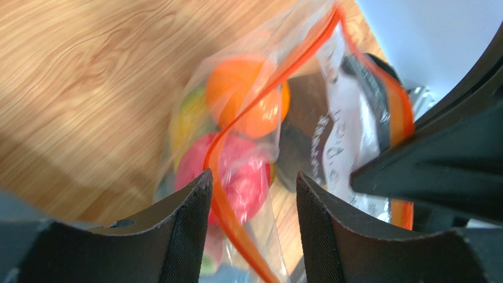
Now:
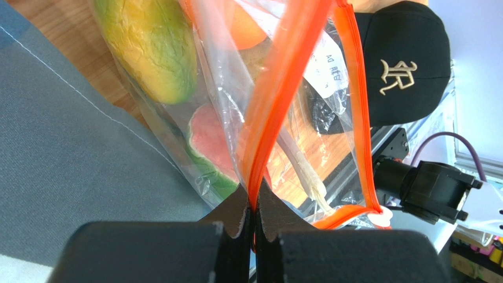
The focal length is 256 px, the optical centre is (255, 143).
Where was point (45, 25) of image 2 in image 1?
[13, 163]
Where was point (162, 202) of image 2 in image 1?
out of view
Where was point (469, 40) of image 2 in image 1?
[433, 67]
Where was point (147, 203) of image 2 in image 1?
out of view
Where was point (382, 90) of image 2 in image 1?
hidden
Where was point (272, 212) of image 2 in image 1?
on the gripper
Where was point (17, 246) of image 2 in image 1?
out of view
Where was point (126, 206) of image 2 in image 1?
out of view
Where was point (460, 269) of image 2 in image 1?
out of view
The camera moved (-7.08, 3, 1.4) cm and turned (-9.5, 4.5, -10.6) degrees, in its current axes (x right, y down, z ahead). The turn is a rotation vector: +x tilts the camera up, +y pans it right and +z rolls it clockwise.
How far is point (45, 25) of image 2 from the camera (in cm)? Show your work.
In image 1: (13, 163)
Lens distortion: small
With the camera's turn undone = (13, 163) rotated by (9.5, -4.5, 10.6) degrees = (-28, 69)
Shift in x = -28 - 45 = -73 px
Pixels from centre = -28 - 255 = -283 px
Depth = (focal length * move right - pixels from centre * move ahead) / shift = (256 * (-7.08) - (-283) * 1.4) / (-73) = (-1812.48 - (-396.2)) / (-73) = -1416.28 / (-73) = 19.4 cm
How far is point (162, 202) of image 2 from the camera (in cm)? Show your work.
In image 1: out of view, so can't triangulate
Depth by eye: about 15.5 cm
